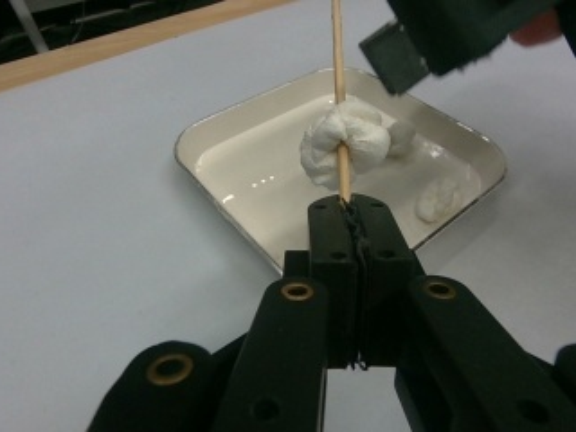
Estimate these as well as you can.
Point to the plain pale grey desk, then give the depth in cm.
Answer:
<62, 234>, 21.6 cm
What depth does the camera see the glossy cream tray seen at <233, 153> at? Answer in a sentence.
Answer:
The estimated depth of the glossy cream tray seen at <233, 153> from the camera is 25.1 cm.
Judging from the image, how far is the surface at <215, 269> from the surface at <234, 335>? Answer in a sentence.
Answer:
The actual distance between the surface at <215, 269> and the surface at <234, 335> is close to 3.8 cm.
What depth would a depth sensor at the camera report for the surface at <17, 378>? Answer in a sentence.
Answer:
From the viewpoint of this photo, the surface at <17, 378> is 16.6 cm away.
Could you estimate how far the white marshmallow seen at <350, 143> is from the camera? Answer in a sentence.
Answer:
From the lens, the white marshmallow seen at <350, 143> is about 14.5 cm away.
